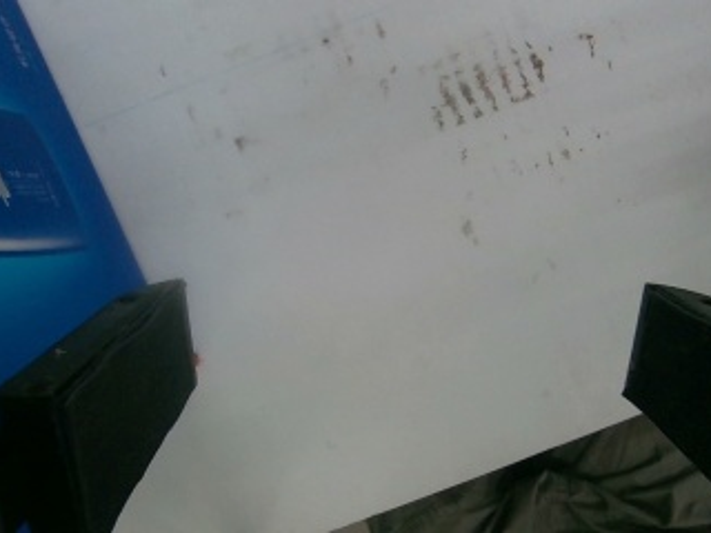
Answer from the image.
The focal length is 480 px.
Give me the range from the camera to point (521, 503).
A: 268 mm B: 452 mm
B
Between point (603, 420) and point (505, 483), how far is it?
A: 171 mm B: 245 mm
A
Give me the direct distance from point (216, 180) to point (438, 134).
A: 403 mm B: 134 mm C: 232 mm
B
